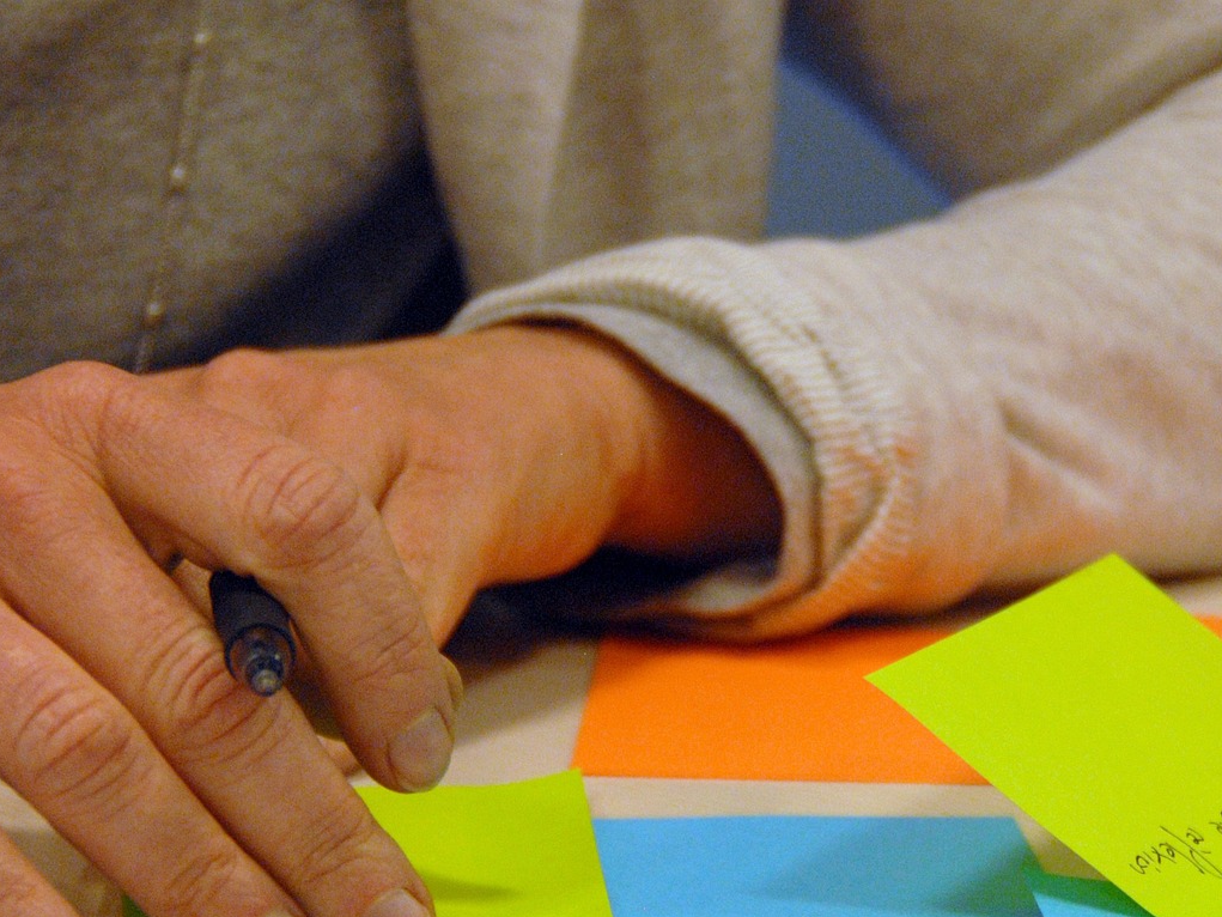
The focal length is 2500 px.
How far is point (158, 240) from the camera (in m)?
0.774
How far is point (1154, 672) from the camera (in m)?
0.552
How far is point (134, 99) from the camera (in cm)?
75.1
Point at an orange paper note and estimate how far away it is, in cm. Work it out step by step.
Pixel: (763, 714)
Edges: (588, 709), (984, 783)
Size in the image = √((984 - 588)² + (783 - 709)²) = 403 px
Actual size ≈ 10.1 cm
Distance = focal length × actual size / size in the image = 2500 × 10.1 / 403 = 62.7 cm
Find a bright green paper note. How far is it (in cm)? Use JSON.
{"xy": [1154, 746], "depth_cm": 53.1}
